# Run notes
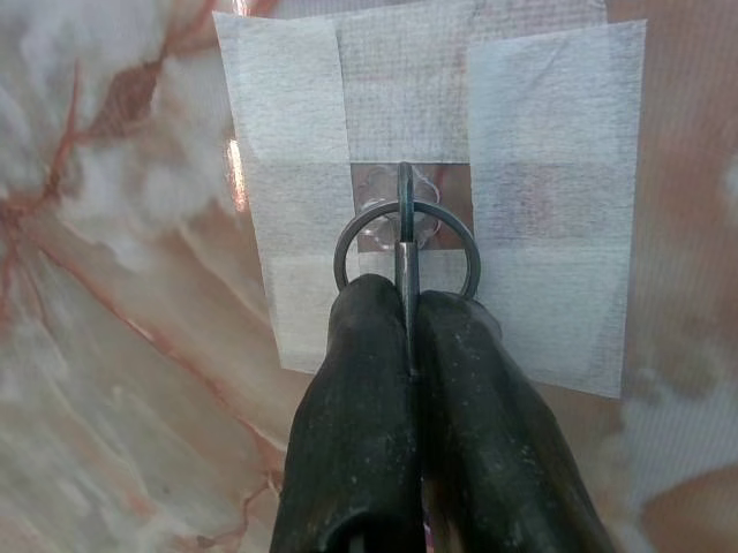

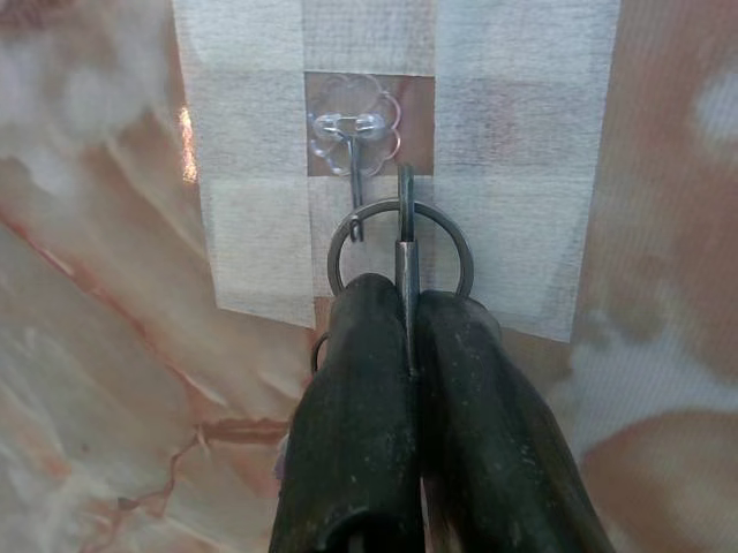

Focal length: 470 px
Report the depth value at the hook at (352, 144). 11.2 centimetres, roughly.
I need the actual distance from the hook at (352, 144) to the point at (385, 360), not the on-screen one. Close to 6.1 centimetres.
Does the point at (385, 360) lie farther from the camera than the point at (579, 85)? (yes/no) No
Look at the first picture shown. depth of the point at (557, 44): Maybe 9.3 centimetres.
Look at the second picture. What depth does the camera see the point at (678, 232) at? Around 9.9 centimetres.
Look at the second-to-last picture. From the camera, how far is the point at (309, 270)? About 13.9 centimetres from the camera.
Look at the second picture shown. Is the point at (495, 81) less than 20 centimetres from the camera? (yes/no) Yes
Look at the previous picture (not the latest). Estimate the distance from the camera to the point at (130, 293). Looks like 17.7 centimetres.
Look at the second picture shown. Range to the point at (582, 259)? Roughly 10.7 centimetres from the viewpoint.
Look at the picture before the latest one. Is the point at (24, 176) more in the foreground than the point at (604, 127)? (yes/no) No
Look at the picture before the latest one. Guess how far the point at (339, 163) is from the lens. The camera is 12.1 centimetres from the point at (339, 163).
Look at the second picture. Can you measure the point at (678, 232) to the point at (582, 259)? Around 2.0 centimetres.
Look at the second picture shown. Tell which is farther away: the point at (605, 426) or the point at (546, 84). Probably the point at (605, 426).
